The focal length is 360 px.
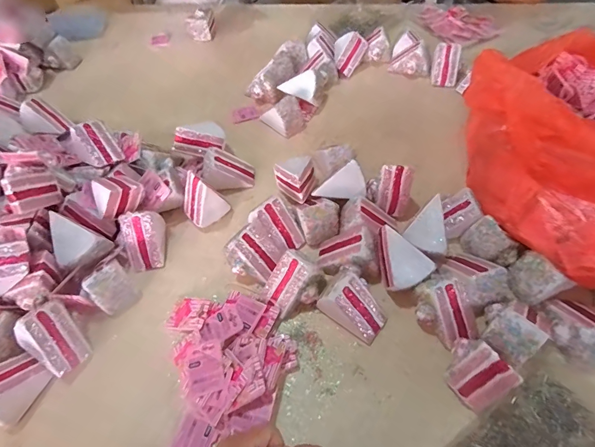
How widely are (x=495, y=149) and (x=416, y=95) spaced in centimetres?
30.8

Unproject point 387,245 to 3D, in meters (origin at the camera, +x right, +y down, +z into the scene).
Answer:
(0.124, 0.031, 0.501)

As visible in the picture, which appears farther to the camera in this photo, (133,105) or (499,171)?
(133,105)

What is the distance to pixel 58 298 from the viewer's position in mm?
506

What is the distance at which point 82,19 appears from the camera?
3.492 feet

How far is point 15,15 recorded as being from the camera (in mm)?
900

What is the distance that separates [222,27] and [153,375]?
936 mm

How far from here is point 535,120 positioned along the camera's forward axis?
1.759 feet

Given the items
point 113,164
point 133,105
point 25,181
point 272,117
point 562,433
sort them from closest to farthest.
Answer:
point 562,433, point 25,181, point 113,164, point 272,117, point 133,105

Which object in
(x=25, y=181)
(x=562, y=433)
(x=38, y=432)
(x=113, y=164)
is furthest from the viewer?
(x=113, y=164)

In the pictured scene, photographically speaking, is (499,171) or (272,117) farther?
(272,117)

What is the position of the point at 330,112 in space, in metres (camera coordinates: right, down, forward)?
(0.074, -0.243, 0.797)

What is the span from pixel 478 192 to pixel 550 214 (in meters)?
0.114

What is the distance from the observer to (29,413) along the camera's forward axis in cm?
47.7

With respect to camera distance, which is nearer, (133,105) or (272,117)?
(272,117)

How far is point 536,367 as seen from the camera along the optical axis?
1.516ft

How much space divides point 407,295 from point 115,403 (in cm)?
42.7

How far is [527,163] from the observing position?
0.527m

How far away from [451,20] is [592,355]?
89.8 cm

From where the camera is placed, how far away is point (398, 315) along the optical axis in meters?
0.514

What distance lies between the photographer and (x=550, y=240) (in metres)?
0.474

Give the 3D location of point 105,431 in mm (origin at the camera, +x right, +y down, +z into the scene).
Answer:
(-245, 265, 461)

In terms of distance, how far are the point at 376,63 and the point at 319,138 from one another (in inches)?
12.19
